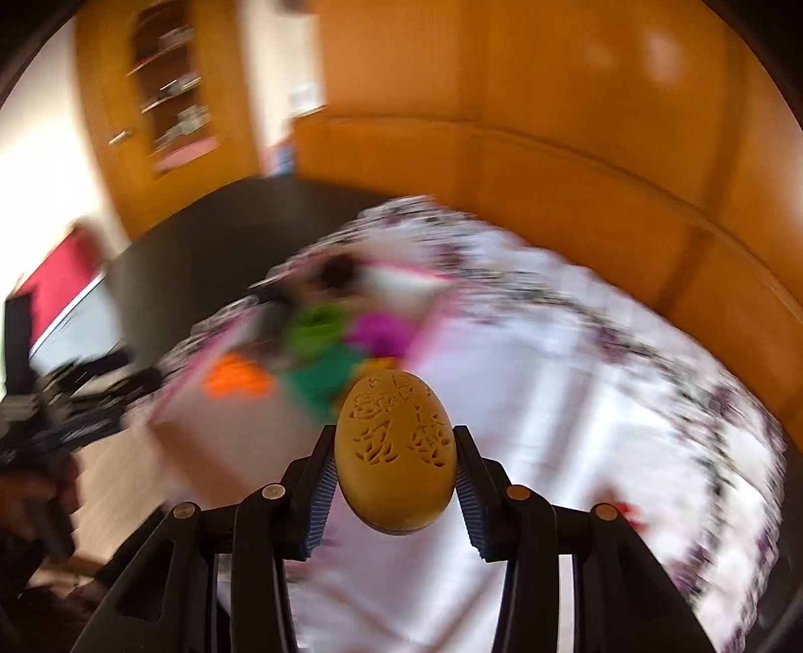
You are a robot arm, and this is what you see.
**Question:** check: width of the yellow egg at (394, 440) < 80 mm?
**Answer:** Yes

